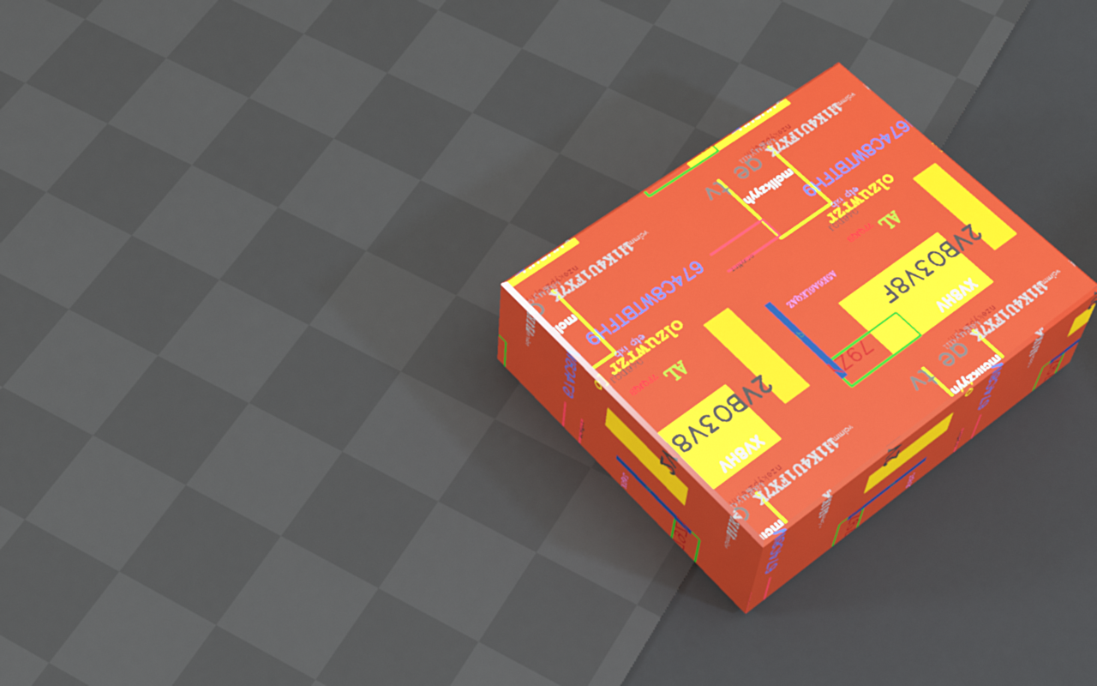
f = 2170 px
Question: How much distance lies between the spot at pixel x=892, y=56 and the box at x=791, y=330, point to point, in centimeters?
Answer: 10.2 cm.

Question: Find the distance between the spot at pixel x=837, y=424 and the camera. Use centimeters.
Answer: 39.4 cm.

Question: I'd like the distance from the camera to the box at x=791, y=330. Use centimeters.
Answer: 40.5 cm.

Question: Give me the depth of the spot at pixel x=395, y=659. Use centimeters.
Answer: 39.4 cm.

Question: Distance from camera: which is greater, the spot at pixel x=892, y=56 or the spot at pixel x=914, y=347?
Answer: The spot at pixel x=892, y=56.

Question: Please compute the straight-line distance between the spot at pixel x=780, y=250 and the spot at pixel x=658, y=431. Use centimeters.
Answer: 4.8 cm.

